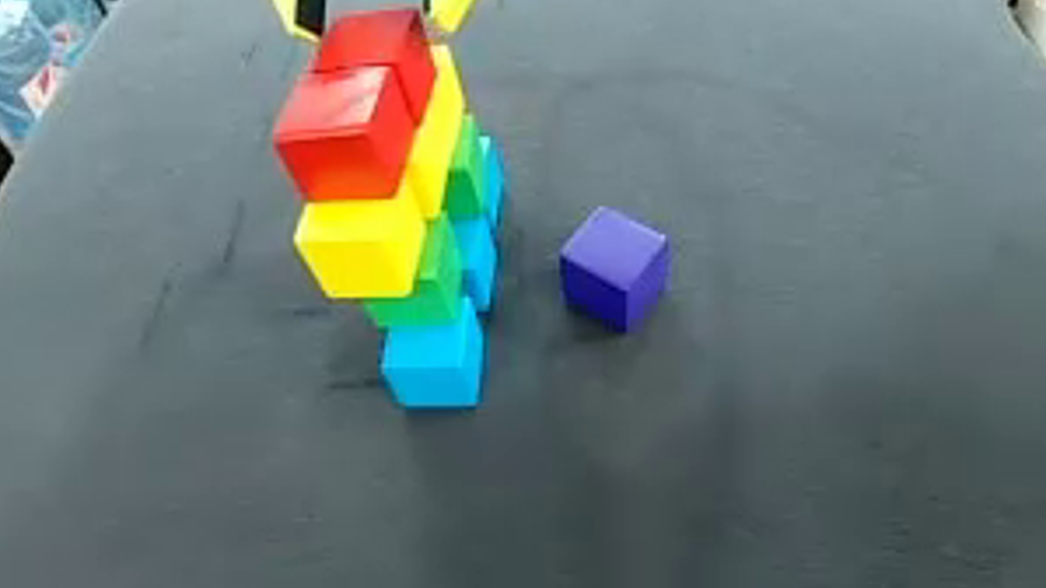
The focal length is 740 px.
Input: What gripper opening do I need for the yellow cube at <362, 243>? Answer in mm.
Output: about 37 millimetres
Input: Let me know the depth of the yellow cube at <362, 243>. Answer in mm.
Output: about 209 millimetres
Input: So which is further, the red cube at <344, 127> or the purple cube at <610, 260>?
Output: the purple cube
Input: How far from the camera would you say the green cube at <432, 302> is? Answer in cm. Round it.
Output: about 25 centimetres
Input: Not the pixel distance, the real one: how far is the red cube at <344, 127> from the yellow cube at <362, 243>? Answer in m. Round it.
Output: about 0.03 metres
